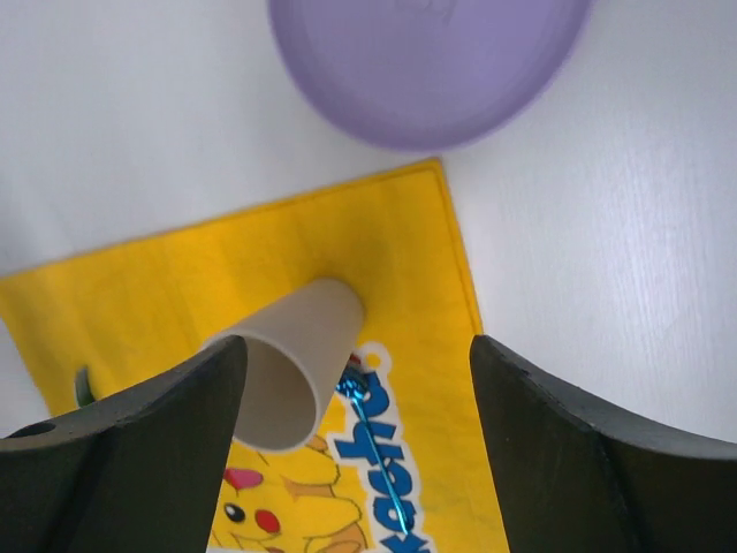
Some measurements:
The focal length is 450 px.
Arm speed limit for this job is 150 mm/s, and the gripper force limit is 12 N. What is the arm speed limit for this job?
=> The arm speed limit is 150 mm/s.
Tell me how much farther the gripper must advance to line up with the purple plate near (426, 58). Give it in millimetres. Leave out the unit.
=> 220
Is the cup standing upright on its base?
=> No, it's on its side.
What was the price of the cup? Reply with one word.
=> Unknown
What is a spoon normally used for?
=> It is used for stirring, scooping or eating food.
What lateral correction lines the TCP up with the purple plate near (426, 58), in millimetres? Leave out the unit. Use signs: + is right.
=> 43
Is the blue spoon near (378, 444) rightward of where the gripper currently is? Return a boolean.
=> true
Ignoring left-right and up-down, how far ahead of the fingers along the approach axis is the blue spoon near (378, 444), in millimetres? Leave out the unit.
=> 72
